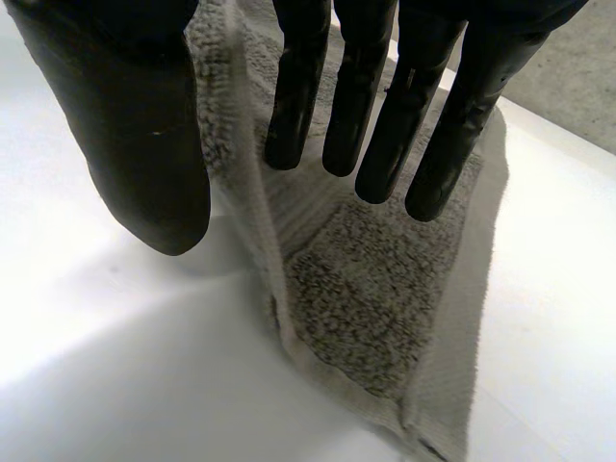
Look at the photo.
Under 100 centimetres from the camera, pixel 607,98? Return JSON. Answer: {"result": true}
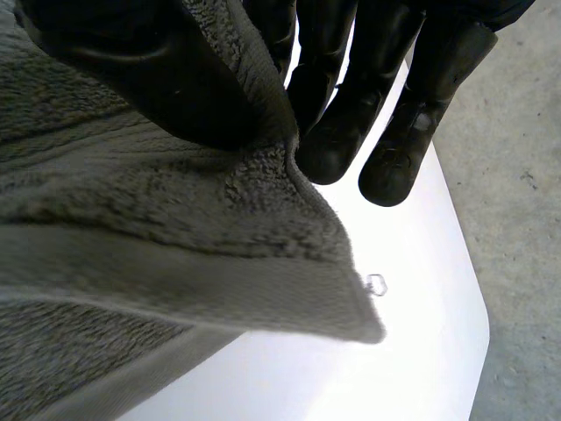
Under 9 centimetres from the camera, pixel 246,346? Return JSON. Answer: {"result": false}
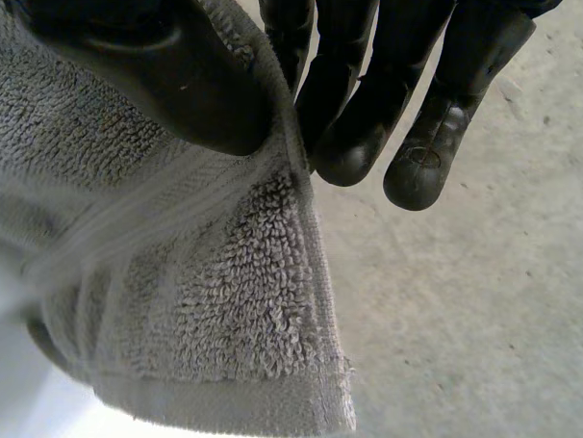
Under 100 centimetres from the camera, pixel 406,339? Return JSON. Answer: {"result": true}
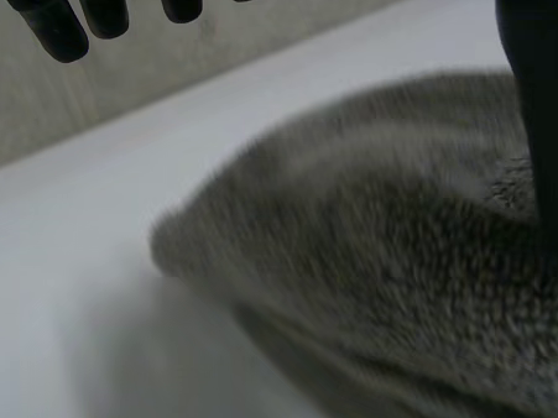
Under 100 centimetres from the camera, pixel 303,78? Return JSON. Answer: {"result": true}
